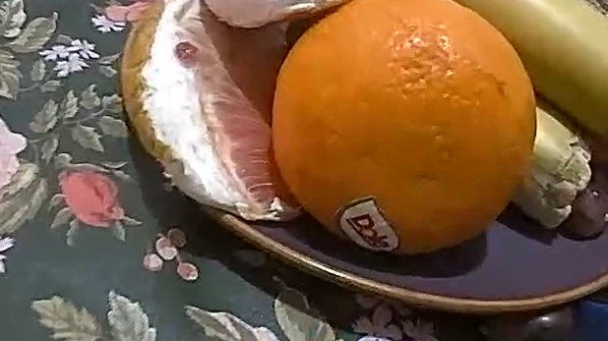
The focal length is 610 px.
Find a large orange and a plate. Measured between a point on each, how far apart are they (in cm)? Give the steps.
Large orange: pixel (401, 102), depth ~ 12.3 cm
Plate: pixel (522, 266), depth ~ 16.6 cm
Offset across the image ~ 5.6 cm
Depth offset = 16.6 - 12.3 = 4.3 cm
Distance = sqrt(offset across the image**2 + depth offset**2) = sqrt(5.6**2 + 4.3**2) = 7.1 cm
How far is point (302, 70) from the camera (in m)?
0.132
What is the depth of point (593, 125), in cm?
16.2
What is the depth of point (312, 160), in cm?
13.5
